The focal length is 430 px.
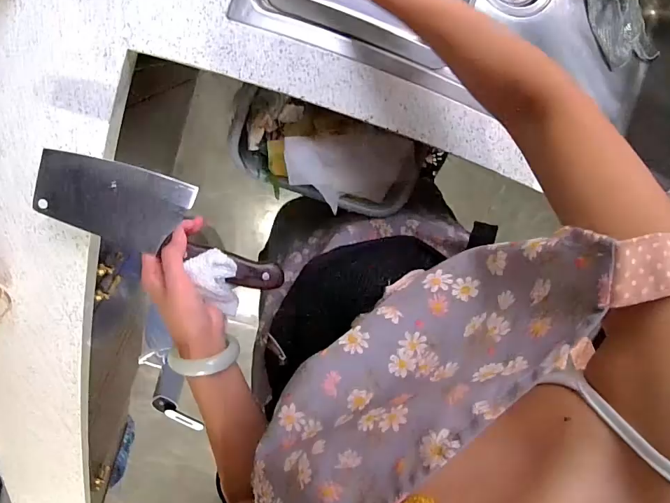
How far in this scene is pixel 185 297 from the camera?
1.253ft

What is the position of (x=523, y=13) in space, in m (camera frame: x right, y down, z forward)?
(0.343, -0.400, 0.617)

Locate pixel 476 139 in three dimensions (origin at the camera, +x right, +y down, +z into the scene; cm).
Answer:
(17.2, -12.9, 48.3)

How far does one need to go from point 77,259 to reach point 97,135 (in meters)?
0.17

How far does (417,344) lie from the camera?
0.28 metres

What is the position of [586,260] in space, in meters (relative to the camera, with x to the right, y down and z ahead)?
(0.122, 0.008, 0.184)

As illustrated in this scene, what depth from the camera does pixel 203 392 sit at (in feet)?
1.29

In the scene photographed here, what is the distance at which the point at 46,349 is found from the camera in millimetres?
544

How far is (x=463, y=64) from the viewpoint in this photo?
12.87 inches

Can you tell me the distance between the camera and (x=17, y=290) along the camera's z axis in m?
0.49

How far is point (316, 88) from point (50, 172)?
0.970ft

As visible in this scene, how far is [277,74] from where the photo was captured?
420 millimetres

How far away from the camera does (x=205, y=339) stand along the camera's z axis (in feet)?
1.29

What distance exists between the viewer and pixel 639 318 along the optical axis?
165 mm
